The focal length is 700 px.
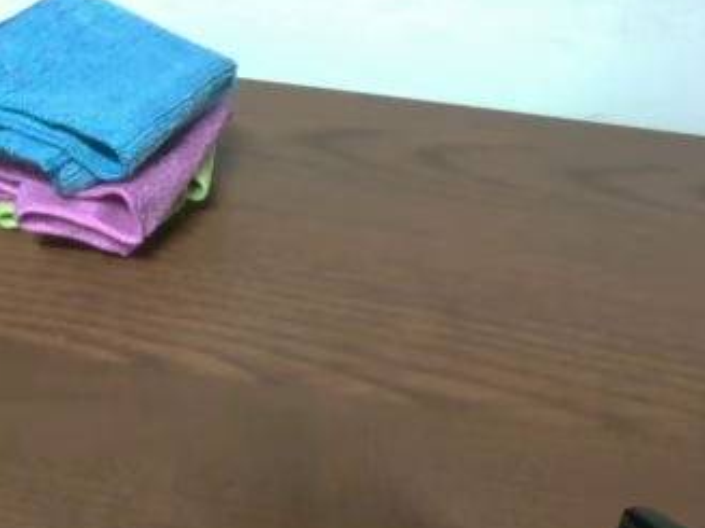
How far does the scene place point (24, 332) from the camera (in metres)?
0.327

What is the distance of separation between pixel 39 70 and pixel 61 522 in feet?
0.769

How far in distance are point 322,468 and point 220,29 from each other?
17.58 inches

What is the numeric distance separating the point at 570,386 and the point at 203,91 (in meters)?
0.254

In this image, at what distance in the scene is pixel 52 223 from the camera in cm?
36.5

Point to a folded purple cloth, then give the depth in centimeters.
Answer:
(113, 197), 35.0 centimeters

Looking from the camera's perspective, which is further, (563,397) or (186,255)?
(186,255)

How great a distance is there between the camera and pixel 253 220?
43.3 centimetres

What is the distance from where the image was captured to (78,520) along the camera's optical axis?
253 millimetres

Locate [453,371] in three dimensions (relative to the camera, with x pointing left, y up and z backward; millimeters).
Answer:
(-49, -53, -350)

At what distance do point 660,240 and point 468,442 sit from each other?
0.239m

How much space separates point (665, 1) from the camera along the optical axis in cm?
58.9

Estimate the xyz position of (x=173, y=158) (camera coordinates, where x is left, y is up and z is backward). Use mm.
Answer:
(99, 58, -378)

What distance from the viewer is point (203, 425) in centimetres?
29.8

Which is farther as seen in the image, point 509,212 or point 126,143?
point 509,212

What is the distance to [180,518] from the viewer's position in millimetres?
261

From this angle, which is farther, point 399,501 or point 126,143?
point 126,143

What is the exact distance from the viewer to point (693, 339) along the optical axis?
398 mm
